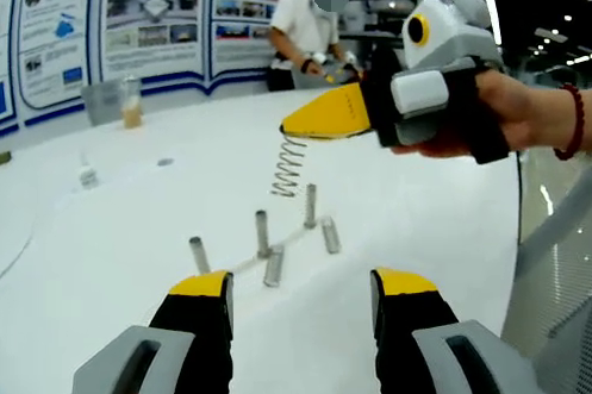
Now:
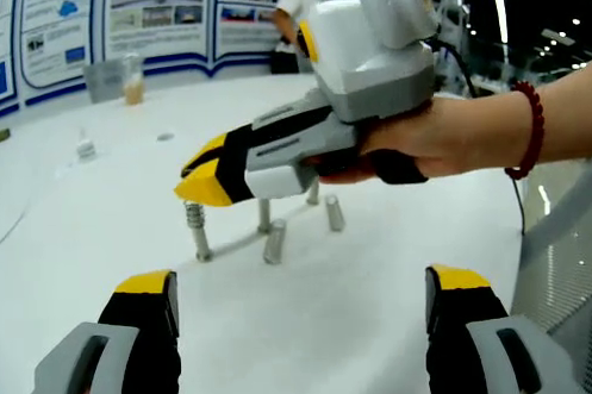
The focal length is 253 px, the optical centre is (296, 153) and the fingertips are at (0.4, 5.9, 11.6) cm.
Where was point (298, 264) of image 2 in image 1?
[296, 286]
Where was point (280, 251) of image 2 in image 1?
[279, 274]
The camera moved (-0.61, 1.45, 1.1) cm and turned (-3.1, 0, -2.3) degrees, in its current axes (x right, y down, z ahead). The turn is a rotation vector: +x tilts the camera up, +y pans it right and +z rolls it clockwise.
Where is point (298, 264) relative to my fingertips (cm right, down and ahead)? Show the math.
In image 1: (296, 286)
Lens distortion: too large to triangulate
Depth: about 21.7 cm
Right of the camera: about 0.2 cm
Down from the camera: about 10.3 cm
From the fingertips = (right, down, depth) - fingertips = (0.2, 10.3, 21.7) - (0.4, 5.9, 11.6) = (-0.2, 4.4, 10.1) cm
Between the fingers? no
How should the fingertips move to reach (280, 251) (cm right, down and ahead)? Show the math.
In image 1: (279, 274)
Lens distortion: small
With the camera's turn undone = (279, 274) rotated by (3.1, 0, 2.3) degrees = (275, 257)
Disparity in y = 257 - 251 = 6 px, too small to triangulate
Depth: about 22.9 cm
Right of the camera: about -1.6 cm
Down from the camera: about 9.3 cm
From the fingertips = (right, down, depth) - fingertips = (-1.6, 9.3, 22.9) - (0.4, 5.9, 11.6) = (-2.0, 3.4, 11.3) cm
Between the fingers? no
